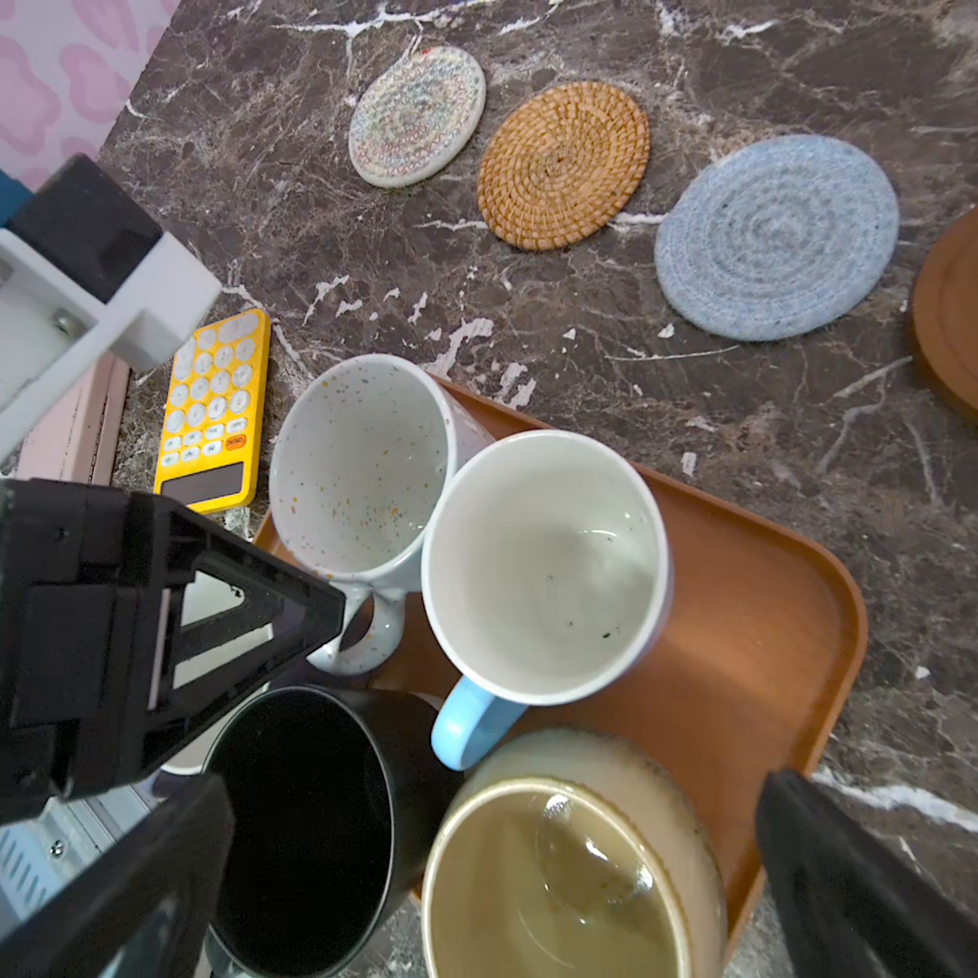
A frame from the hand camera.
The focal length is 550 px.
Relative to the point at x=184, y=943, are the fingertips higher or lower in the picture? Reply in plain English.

In the picture, the fingertips appear higher than the point at x=184, y=943.

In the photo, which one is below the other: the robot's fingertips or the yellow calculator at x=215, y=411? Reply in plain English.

The robot's fingertips appear below the yellow calculator at x=215, y=411 in the photo.

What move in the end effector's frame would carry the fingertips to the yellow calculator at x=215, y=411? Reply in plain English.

Measured from the fingertips in the tool frame, the yellow calculator at x=215, y=411 lies 18.4 cm left, 3.8 cm down and 30.1 cm forward.

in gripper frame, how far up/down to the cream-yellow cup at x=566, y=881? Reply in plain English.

The up/down offset of the cream-yellow cup at x=566, y=881 from the tool axis, in the gripper's own frame, is 16.0 cm down.

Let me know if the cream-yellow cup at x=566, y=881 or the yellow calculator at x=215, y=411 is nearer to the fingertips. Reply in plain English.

Comparing distances from the fingertips to the cream-yellow cup at x=566, y=881 and to the yellow calculator at x=215, y=411, the shorter one belongs to the cream-yellow cup.

